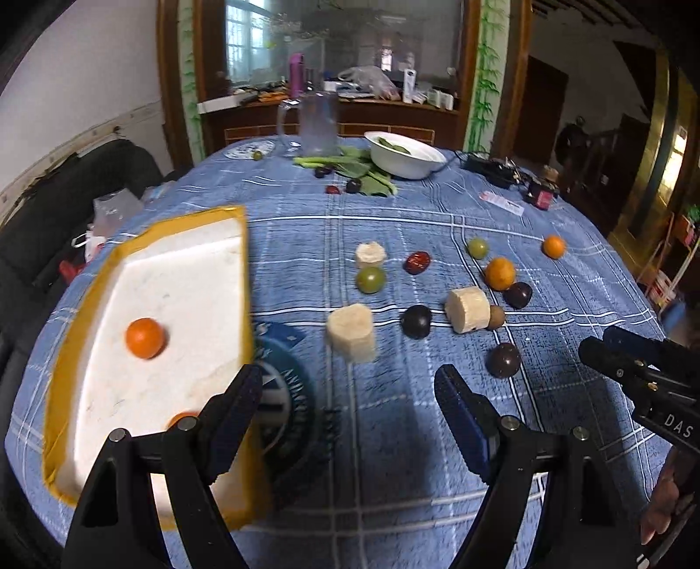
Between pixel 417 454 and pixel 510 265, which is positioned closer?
pixel 417 454

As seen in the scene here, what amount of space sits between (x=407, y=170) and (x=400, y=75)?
2.982ft

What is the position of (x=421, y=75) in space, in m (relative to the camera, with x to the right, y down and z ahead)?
(0.344, -1.029, 0.915)

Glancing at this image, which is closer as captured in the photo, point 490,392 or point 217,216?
point 490,392

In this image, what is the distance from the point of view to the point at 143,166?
89.2 centimetres

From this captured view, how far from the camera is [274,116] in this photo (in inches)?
37.73

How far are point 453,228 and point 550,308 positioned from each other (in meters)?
0.163

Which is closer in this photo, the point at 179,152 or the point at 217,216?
the point at 217,216

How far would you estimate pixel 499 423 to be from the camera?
68mm

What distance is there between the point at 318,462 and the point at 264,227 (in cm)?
26.2

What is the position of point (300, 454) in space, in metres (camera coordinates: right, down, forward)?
(-0.030, 0.099, 0.143)

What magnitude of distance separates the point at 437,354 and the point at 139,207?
0.849m

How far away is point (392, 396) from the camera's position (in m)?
0.173

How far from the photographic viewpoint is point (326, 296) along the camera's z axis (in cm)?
23.8

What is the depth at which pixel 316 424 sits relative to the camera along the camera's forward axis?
0.520 feet

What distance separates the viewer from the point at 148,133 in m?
1.022

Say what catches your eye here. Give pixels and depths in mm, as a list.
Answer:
- orange kumquat (145, 338): 167 mm

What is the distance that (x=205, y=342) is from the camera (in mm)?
197
